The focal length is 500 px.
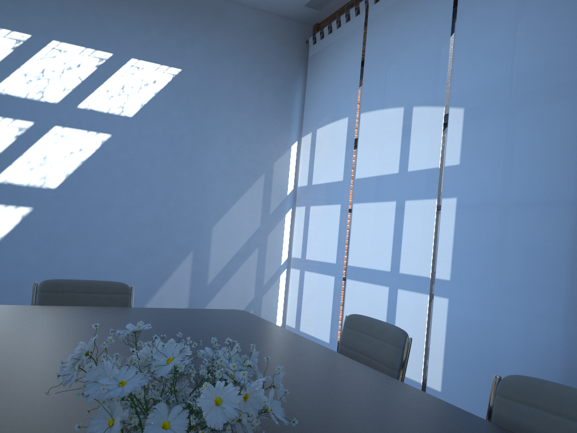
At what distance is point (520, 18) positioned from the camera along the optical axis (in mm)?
3342

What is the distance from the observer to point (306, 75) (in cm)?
629

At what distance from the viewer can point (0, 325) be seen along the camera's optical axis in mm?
2052

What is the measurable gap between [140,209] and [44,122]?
4.15ft

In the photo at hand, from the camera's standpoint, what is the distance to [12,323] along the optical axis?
2.10 meters

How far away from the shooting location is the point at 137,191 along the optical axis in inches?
214

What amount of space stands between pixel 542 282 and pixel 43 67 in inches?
192

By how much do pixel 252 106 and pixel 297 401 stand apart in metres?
5.04

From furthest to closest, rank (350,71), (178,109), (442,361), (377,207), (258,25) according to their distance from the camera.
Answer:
(258,25), (178,109), (350,71), (377,207), (442,361)

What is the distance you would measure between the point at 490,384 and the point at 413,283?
1028mm

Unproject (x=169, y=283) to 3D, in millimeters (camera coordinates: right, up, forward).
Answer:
(-1335, -527, 5621)

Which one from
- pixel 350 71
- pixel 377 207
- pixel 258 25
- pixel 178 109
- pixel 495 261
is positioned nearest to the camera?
pixel 495 261

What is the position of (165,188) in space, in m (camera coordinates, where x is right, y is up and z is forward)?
(-1.37, 0.53, 5.57)

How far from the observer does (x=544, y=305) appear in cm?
301

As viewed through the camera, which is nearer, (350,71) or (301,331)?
(350,71)

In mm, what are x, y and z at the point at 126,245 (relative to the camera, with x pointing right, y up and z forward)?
(-1754, -98, 5406)

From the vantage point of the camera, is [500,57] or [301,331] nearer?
[500,57]

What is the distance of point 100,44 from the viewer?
17.2ft

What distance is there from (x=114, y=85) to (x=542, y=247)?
4.41 meters

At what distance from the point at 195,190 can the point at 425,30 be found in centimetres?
295

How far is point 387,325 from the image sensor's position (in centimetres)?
223

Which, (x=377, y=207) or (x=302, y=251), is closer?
(x=377, y=207)

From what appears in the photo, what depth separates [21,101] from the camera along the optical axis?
4.94 meters
